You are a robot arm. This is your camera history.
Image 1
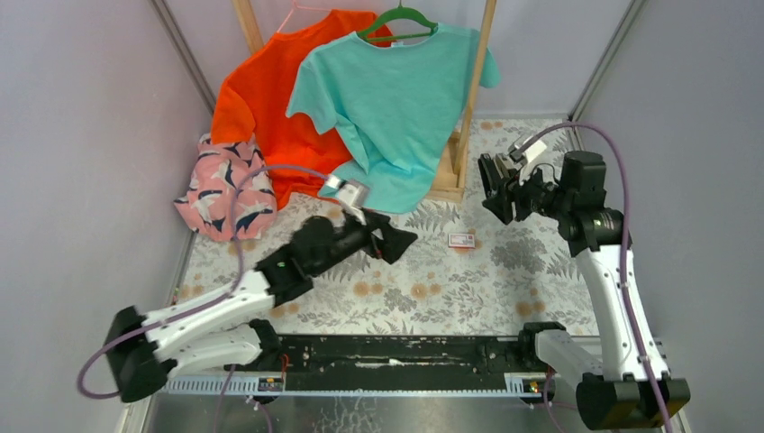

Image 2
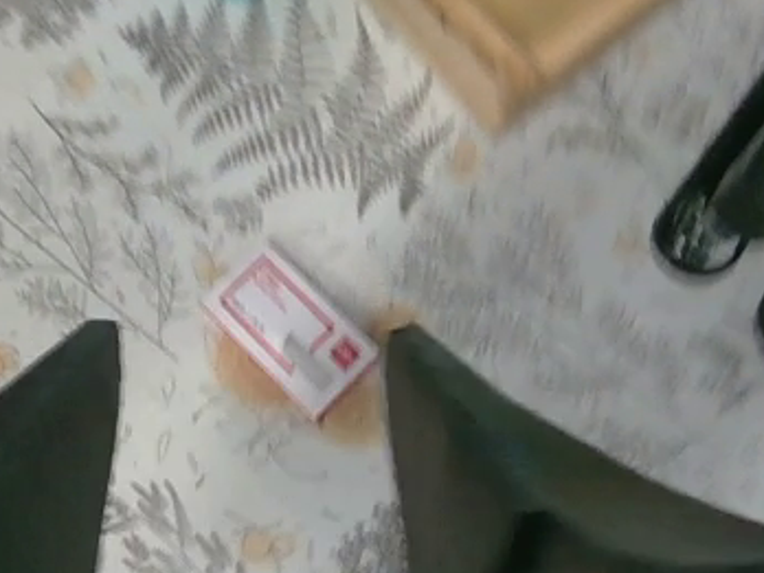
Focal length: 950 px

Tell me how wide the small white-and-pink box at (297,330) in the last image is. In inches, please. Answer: Around 1.6 in
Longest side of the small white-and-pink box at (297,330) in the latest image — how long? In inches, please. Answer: Around 2.7 in
